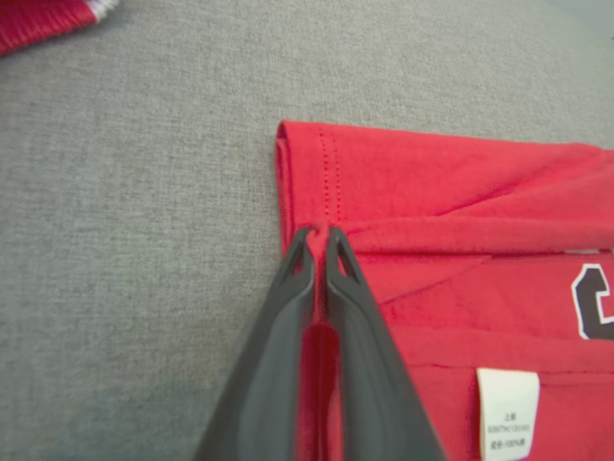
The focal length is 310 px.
Tell me the distance between the camera and pixel (327, 146).
Approximately 11.2 cm.
I'd like to know which is nearer the camera: pixel (39, 343) or pixel (362, 121).
Pixel (39, 343).
How far is pixel (602, 307) from me, looking through this camera?
Approximately 14.9 cm.
is pixel (452, 178) closer than 32 cm to the camera
Reply YES or NO.
YES.
Please report the distance between the lens and pixel (84, 305).
Approximately 8.6 cm.
Give the depth of pixel (387, 99) relative to the camera.
Approximately 14.4 cm.
